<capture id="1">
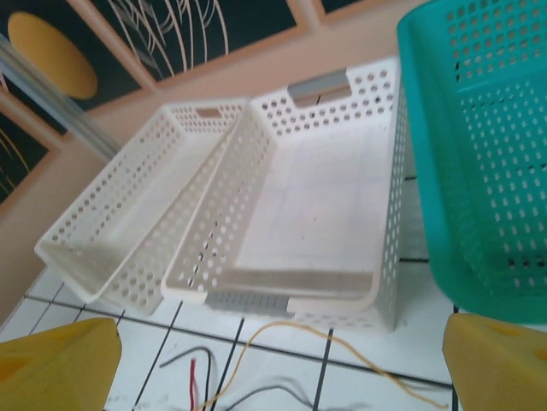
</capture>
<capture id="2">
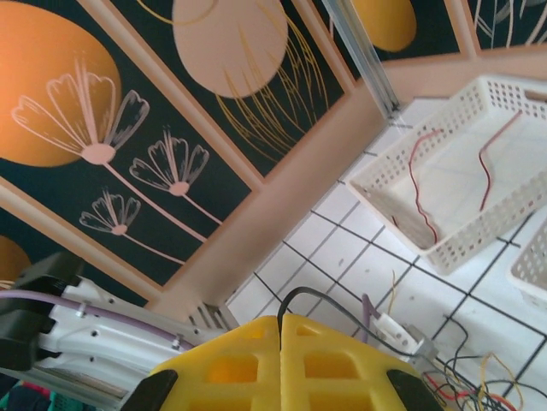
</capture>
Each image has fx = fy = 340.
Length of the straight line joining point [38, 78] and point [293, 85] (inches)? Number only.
19.9
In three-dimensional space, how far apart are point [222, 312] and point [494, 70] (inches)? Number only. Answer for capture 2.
29.8
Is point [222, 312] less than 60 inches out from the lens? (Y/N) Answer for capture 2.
Y
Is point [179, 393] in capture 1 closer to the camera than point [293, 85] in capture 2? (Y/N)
Y
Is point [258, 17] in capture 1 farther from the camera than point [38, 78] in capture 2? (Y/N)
N
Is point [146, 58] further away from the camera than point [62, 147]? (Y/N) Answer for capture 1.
N
